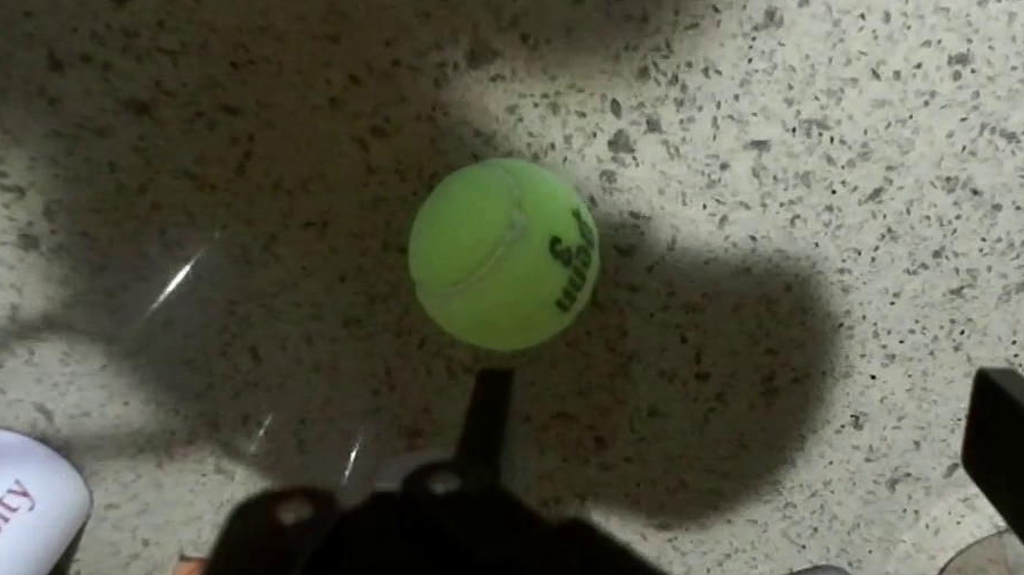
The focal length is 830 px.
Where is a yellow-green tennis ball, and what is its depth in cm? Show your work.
Location: (502, 234)
Endpoints: (443, 329), (561, 182)
Size in pixels = sqrt((561 - 443)^2 + (329 - 182)^2) = 189 px
Physical size ≈ 6.4 cm
Depth = focal length * physical size / size in pixels = 830 * 6.4 / 189 = 28.1 cm
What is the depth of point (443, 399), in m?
0.375
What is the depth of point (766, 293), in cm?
34.5
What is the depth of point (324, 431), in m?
0.385
